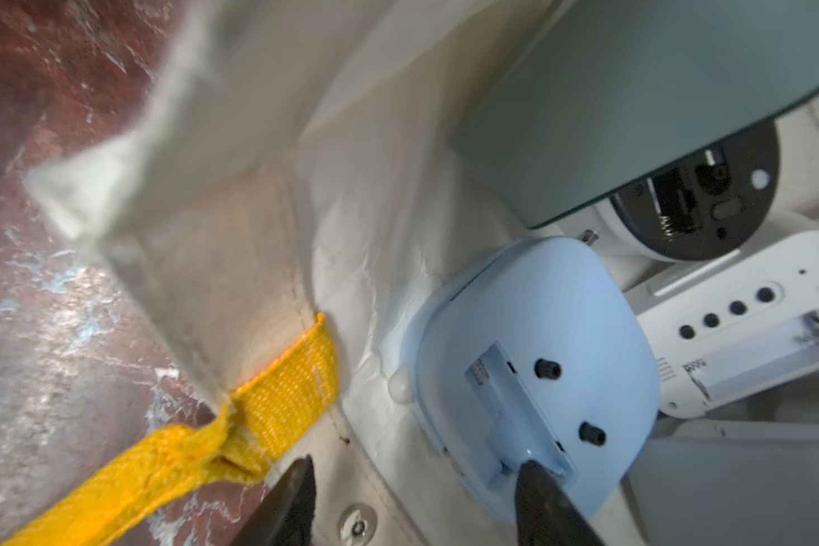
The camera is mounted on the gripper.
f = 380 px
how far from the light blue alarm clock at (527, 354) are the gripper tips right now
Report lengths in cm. 6.0 centimeters.
